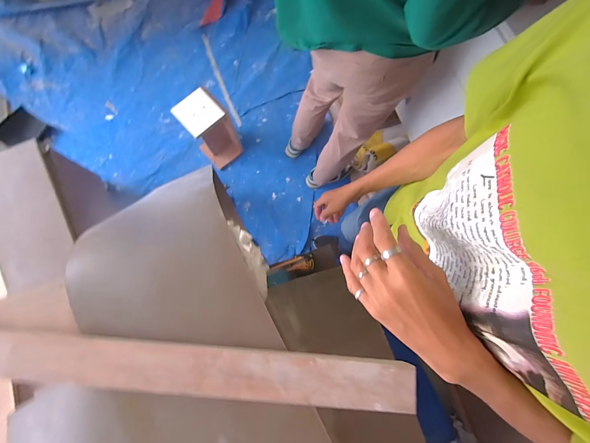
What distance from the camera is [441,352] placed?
26.5cm

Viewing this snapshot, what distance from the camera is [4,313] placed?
1.354 feet

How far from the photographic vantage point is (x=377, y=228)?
0.940 feet

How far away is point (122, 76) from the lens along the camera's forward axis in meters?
1.670

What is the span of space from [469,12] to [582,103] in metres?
0.313

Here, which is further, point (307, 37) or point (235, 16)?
point (235, 16)

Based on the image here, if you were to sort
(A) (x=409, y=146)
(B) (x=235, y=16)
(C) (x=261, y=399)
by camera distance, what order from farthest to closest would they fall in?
1. (B) (x=235, y=16)
2. (A) (x=409, y=146)
3. (C) (x=261, y=399)

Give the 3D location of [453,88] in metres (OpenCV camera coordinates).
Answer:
(0.409, -0.343, 0.735)

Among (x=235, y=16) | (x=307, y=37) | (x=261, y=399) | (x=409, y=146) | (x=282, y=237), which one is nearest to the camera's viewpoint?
(x=261, y=399)

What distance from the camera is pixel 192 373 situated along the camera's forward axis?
370mm

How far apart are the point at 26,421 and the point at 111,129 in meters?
1.641

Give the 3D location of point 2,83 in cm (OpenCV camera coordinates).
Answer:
(-176.6, -83.4, 171.5)

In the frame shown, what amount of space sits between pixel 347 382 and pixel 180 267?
0.341 metres

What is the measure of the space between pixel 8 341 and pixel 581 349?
0.629 meters

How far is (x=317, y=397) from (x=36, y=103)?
228.2 centimetres

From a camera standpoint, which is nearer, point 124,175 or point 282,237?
point 282,237

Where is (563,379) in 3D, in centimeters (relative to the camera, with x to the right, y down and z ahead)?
(19.4, 11.4, 20.5)

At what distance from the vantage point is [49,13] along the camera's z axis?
187.1 centimetres

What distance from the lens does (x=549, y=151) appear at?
20.2cm

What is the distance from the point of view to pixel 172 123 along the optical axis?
63.46 inches

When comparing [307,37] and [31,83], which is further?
[31,83]

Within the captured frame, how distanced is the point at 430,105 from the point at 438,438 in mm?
1321

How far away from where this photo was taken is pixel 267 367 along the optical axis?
14.58 inches
